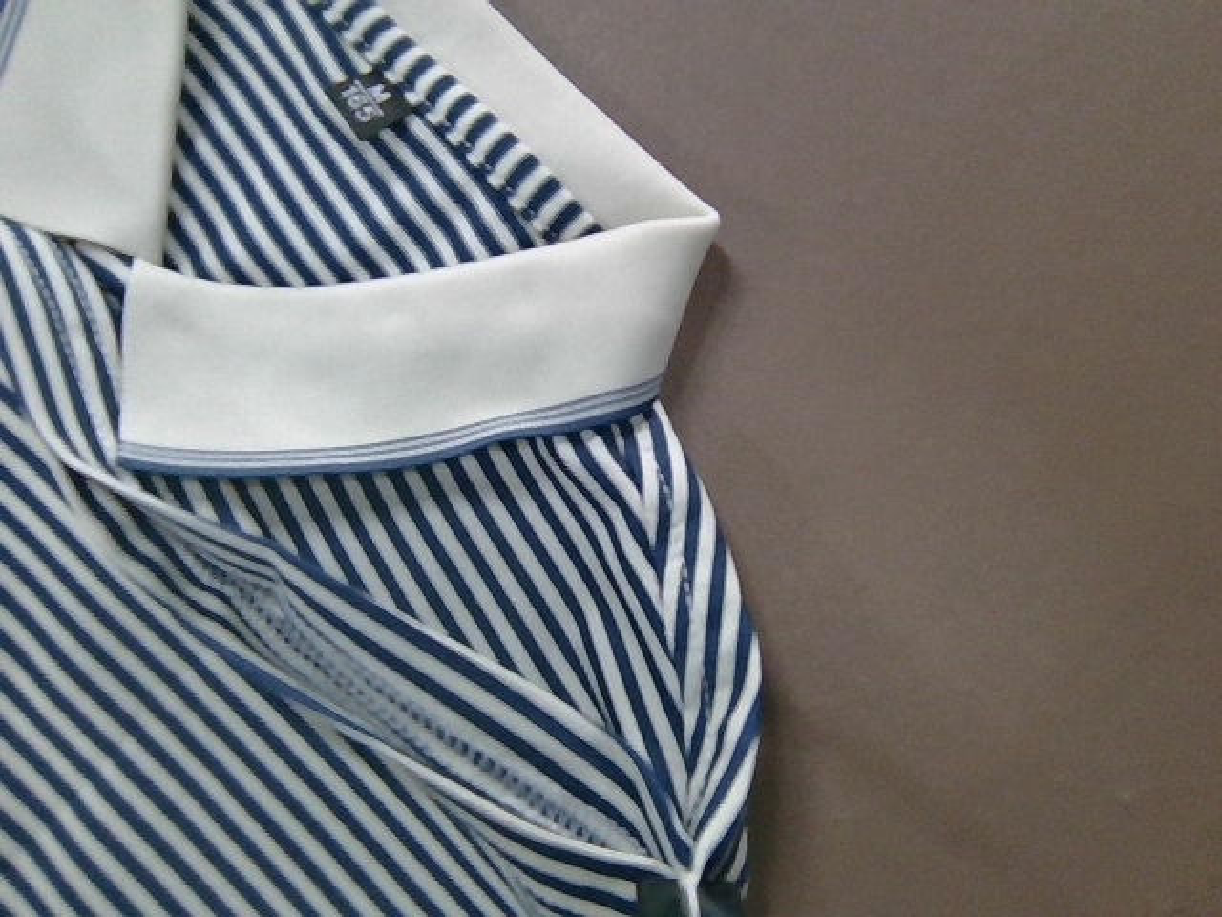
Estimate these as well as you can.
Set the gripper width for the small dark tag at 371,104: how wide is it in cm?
about 1.4 centimeters
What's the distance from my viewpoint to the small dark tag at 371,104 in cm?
about 20.2 centimeters
